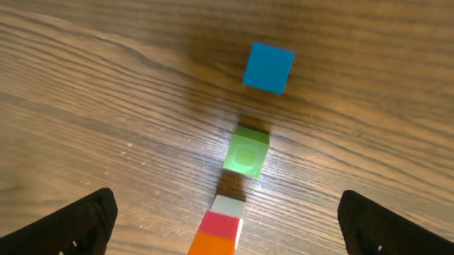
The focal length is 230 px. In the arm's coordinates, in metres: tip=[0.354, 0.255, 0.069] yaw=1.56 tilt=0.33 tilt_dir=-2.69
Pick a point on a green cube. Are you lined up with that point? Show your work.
Green cube: at (246, 150)
Going straight down, the gripper lands at: (241, 158)
Offset right in the picture: about 0.004 m
Offset up in the picture: about 0.005 m
Picture right, in the arm's axes = (cos(yaw), sin(yaw)) = (cos(1.56), sin(1.56)) = (0.011, 1.000)
Picture up, in the arm's axes = (-sin(yaw), cos(yaw)) = (-1.000, 0.011)
Move = offset right * picture right + offset up * picture up = 0.004 * (0.011, 1.000) + 0.005 * (-1.000, 0.011) = (-0.005, 0.004) m
Goal = tip + move = (0.354, 0.255) + (-0.005, 0.004) = (0.349, 0.259) m
Distance to move = sqrt((-0.005)^2 + 0.004^2) = 0.006 m
Lined up (within 0.02 m)? 0.006 < 0.02, so yes
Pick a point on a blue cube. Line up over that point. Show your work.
Blue cube: at (268, 67)
Going straight down, the gripper lands at: (241, 158)
Offset right in the picture: about 0.015 m
Offset up in the picture: about 0.060 m
Picture right, in the arm's axes = (cos(yaw), sin(yaw)) = (cos(1.56), sin(1.56)) = (0.011, 1.000)
Picture up, in the arm's axes = (-sin(yaw), cos(yaw)) = (-1.000, 0.011)
Move = offset right * picture right + offset up * picture up = 0.015 * (0.011, 1.000) + 0.060 * (-1.000, 0.011) = (-0.060, 0.016) m
Goal = tip + move = (0.354, 0.255) + (-0.060, 0.016) = (0.294, 0.271) m
Distance to move = sqrt((-0.060)^2 + 0.016^2) = 0.062 m
Lined up before moving (within 0.02 m)? 0.062 >= 0.02, so no
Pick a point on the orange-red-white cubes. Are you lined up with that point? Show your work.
Orange-red-white cubes: at (220, 225)
Going straight down, the gripper lands at: (241, 158)
Offset right in the picture: about -0.012 m
Offset up in the picture: about -0.045 m
Picture right, in the arm's axes = (cos(yaw), sin(yaw)) = (cos(1.56), sin(1.56)) = (0.011, 1.000)
Picture up, in the arm's axes = (-sin(yaw), cos(yaw)) = (-1.000, 0.011)
Move = offset right * picture right + offset up * picture up = -0.012 * (0.011, 1.000) + (-0.045) * (-1.000, 0.011) = (0.045, -0.012) m
Goal = tip + move = (0.354, 0.255) + (0.045, -0.012) = (0.399, 0.243) m
Distance to move = sqrt(0.045^2 + (-0.012)^2) = 0.047 m
Lined up (within 0.02 m)? 0.047 >= 0.02, so no
